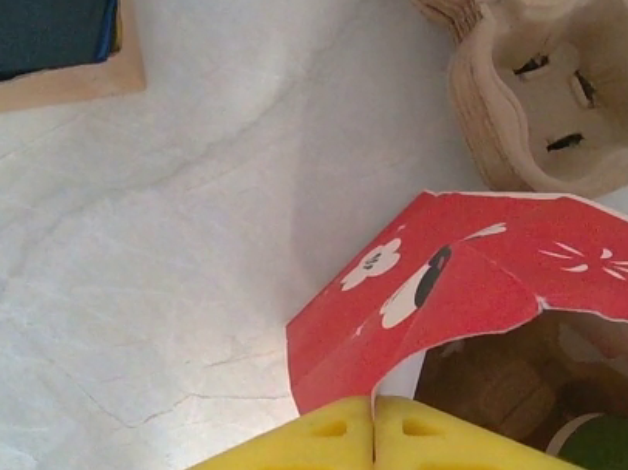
Centering the tool tip on the empty pulp carrier seen at (532, 44) calls for a sideways translation of 0.086 m to the right.
The fingertips would draw even with the empty pulp carrier seen at (532, 44) after a forward move of 0.253 m.
